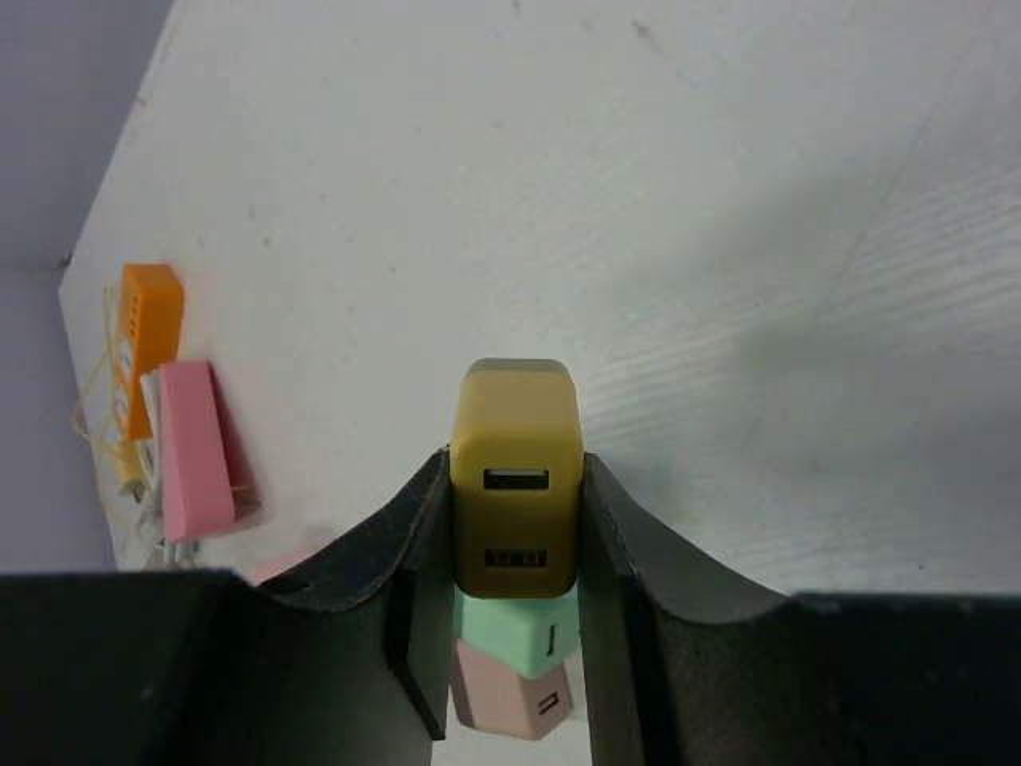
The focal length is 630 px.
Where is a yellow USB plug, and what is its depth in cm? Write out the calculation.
Pixel: (516, 442)
Edge pixels: (452, 478), (581, 478)
Apparent size = 581 − 452 = 129 px
Physical size ≈ 2.5 cm
Distance from the camera = focal length × physical size ÷ apparent size = 630 × 2.5 ÷ 129 = 12.2 cm
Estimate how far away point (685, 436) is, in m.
0.203
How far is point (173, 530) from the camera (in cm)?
44.8
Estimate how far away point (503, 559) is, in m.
0.125
